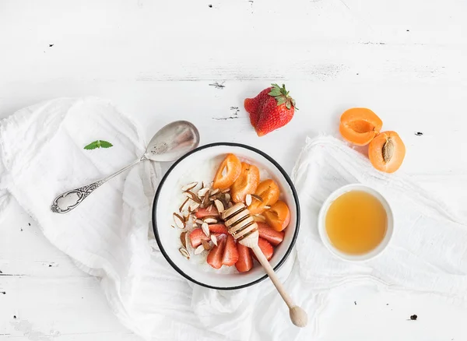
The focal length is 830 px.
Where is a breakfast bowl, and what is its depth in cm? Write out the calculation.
Pixel: (204, 175)
Opposite edges: (187, 278), (247, 145)
Size in pixels = √((247 - 187)² + (278 - 145)²) = 146 px
Actual size ≈ 15.3 cm
Depth = focal length · actual size / size in pixels = 830 · 15.3 / 146 = 87.0 cm
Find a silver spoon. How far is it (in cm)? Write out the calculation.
Pixel: (155, 152)
Opposite edges: (52, 209), (195, 128)
Size in pixels = √((195 - 52)² + (209 - 128)²) = 164 px
Actual size ≈ 17.8 cm
Depth = focal length · actual size / size in pixels = 830 · 17.8 / 164 = 90.1 cm
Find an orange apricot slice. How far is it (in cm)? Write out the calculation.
Pixel: (359, 125)
Opposite edges: (338, 127), (382, 125)
Size in pixels = √((382 - 338)² + (127 - 125)²) = 44 px
Actual size ≈ 4.8 cm
Depth = focal length · actual size / size in pixels = 830 · 4.8 / 44 = 90.5 cm
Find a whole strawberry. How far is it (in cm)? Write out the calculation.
Pixel: (270, 109)
Opposite edges: (251, 124), (288, 93)
Size in pixels = √((288 - 251)² + (124 - 93)²) = 48 px
Actual size ≈ 5.1 cm
Depth = focal length · actual size / size in pixels = 830 · 5.1 / 48 = 88.2 cm
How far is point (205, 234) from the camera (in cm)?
87.8
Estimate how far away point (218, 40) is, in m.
0.926
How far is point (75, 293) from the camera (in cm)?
91.6
